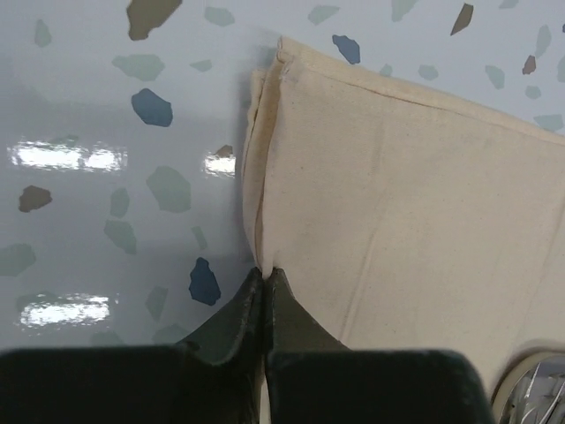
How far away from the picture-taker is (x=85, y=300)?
0.435 ft

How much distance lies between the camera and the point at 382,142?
16.0 centimetres

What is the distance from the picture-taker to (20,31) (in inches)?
4.44

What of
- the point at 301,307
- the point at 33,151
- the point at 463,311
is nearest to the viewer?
the point at 301,307

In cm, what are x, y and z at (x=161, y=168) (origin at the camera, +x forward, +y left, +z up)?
(13.3, 4.9, 1.8)

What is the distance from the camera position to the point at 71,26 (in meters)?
0.117

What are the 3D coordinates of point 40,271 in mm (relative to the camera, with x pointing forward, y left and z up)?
(126, 92, -21)

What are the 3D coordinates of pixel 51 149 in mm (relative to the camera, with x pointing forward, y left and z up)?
(121, 84, 23)

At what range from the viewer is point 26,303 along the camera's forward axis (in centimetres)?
12.6

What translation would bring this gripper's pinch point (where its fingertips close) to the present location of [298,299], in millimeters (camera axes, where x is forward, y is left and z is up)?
(12, -13, -15)

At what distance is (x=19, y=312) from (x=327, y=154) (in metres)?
0.136

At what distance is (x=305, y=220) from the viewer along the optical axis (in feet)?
0.507

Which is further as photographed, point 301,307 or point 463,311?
point 463,311

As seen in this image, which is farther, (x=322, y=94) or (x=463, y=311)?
(x=463, y=311)

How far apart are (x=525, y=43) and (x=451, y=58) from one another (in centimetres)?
4.9

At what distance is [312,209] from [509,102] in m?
0.126

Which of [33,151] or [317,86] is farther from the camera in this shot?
[317,86]

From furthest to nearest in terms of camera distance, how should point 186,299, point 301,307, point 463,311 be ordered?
1. point 463,311
2. point 186,299
3. point 301,307

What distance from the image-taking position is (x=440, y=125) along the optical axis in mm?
169

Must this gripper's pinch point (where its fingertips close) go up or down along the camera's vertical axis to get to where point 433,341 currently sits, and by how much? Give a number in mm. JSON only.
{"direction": "down", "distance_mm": 46}

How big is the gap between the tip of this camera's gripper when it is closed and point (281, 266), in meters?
0.008

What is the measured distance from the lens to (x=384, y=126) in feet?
0.522

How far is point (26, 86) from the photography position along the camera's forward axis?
0.116m

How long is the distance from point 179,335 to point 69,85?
4.14 inches

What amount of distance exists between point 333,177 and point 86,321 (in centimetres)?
11.7

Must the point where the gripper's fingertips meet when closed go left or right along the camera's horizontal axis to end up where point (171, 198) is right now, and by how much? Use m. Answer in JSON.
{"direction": "left", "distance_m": 0.038}

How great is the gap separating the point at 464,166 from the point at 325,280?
0.094 m
